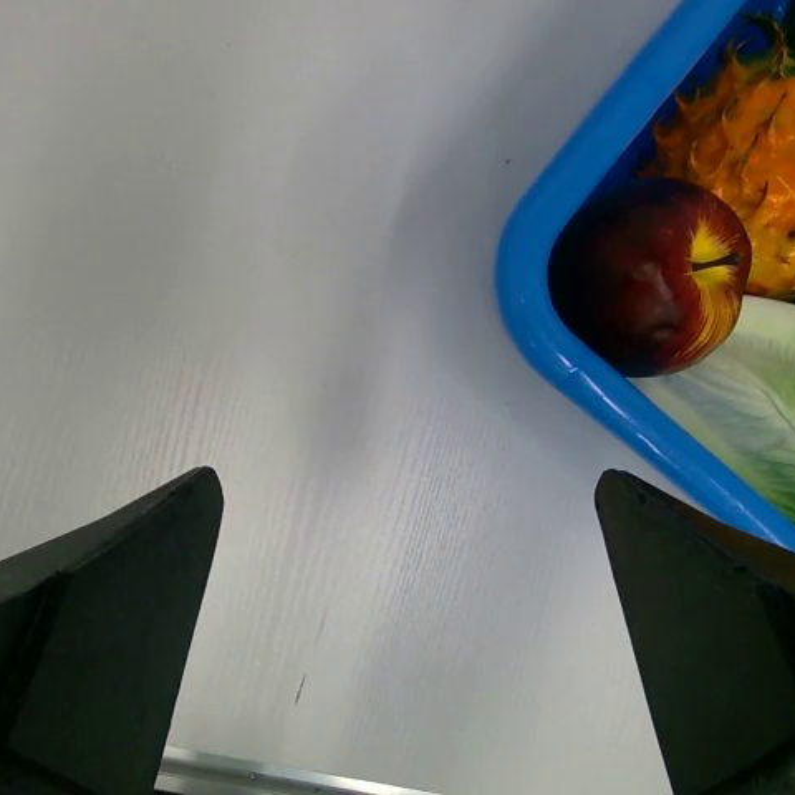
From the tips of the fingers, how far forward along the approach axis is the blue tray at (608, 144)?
Around 0.132 meters

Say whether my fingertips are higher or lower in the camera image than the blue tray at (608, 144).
Lower

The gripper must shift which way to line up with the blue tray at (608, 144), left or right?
Right

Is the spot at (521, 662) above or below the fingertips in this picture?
Below

